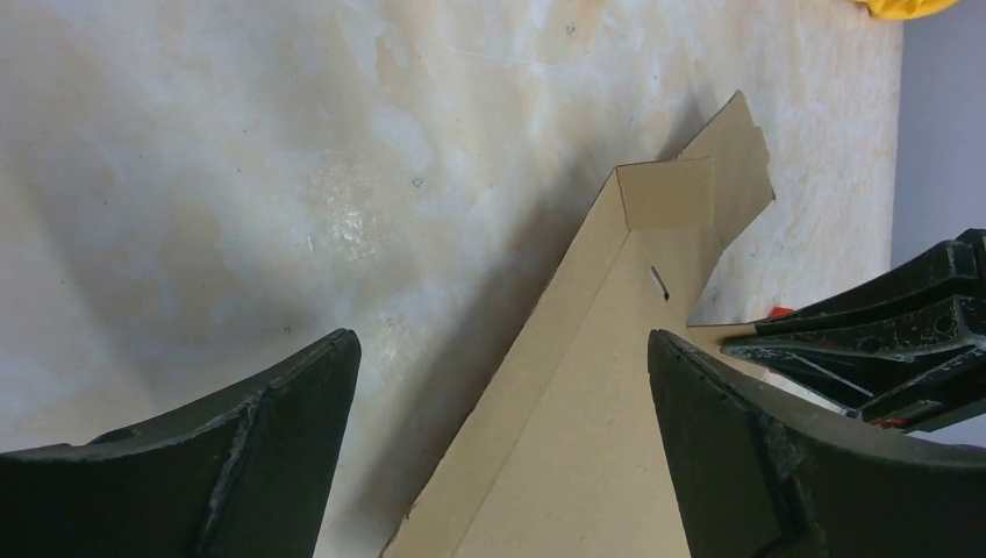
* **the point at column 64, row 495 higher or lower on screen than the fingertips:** Lower
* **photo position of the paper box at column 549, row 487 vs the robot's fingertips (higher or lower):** Lower
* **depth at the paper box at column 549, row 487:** 23.5 centimetres
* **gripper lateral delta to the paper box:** Right: 2.3 centimetres
